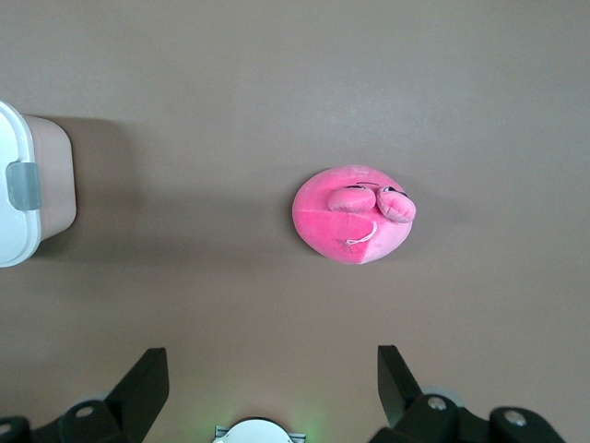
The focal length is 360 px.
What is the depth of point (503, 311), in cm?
66.8
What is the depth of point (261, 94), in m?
0.60
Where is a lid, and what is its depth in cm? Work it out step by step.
Location: (19, 173)
Edges: (20, 114), (20, 261)
Apparent size = 261 - 114 = 147 px
True size ≈ 20.3 cm
Distance from the camera = focal length * true size / apparent size = 360 * 20.3 / 147 = 49.7 cm
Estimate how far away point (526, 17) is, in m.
0.56
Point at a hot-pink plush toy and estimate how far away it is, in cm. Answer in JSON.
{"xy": [353, 214], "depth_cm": 48.4}
